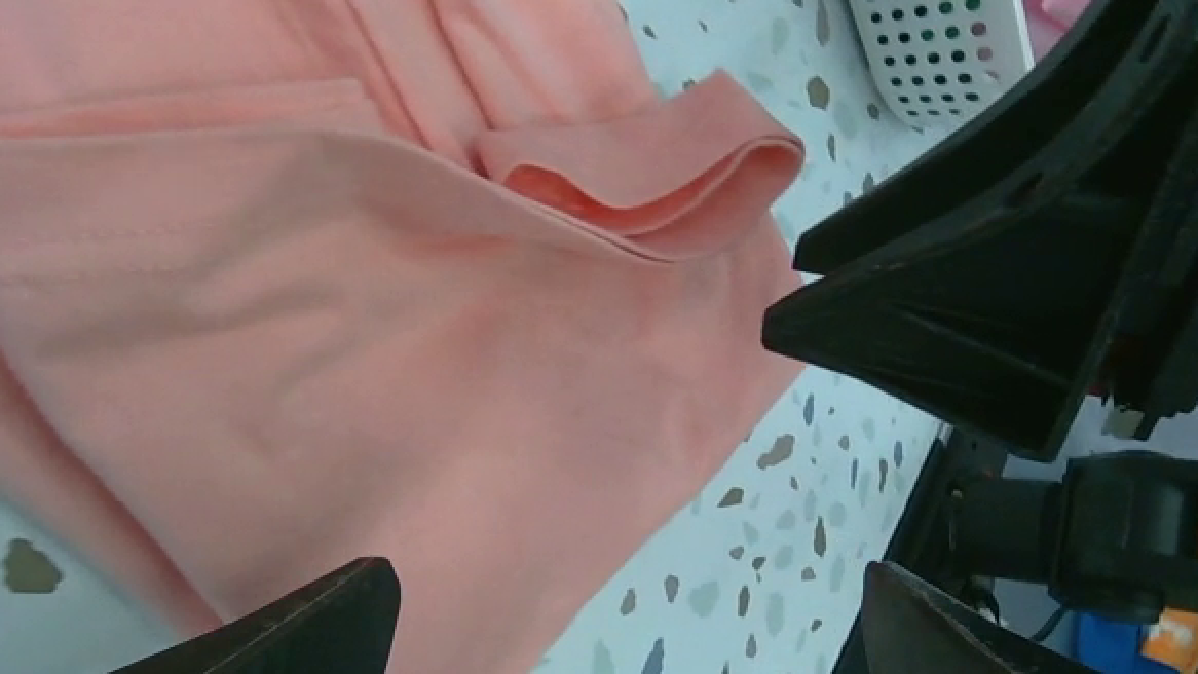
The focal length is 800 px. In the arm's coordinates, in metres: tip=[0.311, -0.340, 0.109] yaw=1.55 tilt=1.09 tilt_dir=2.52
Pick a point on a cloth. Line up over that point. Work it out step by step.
Cloth: pixel (377, 270)
Spot straight below the gripper: (390, 531)
Error right in the picture: about -0.004 m
Error up in the picture: about 0.066 m
Picture right, in the arm's axes = (cos(yaw), sin(yaw)) = (cos(1.55), sin(1.55)) = (0.021, 1.000)
Picture up, in the arm's axes = (-sin(yaw), cos(yaw)) = (-1.000, 0.021)
Move = error right * picture right + error up * picture up = -0.004 * (0.021, 1.000) + 0.066 * (-1.000, 0.021) = (-0.066, -0.003) m
Goal = tip + move = (0.311, -0.340) + (-0.066, -0.003) = (0.245, -0.343) m
Length of the move = sqrt((-0.066)^2 + (-0.003)^2) = 0.066 m
Lined up to begin with (within 0.02 m)? 0.066 >= 0.02, so no
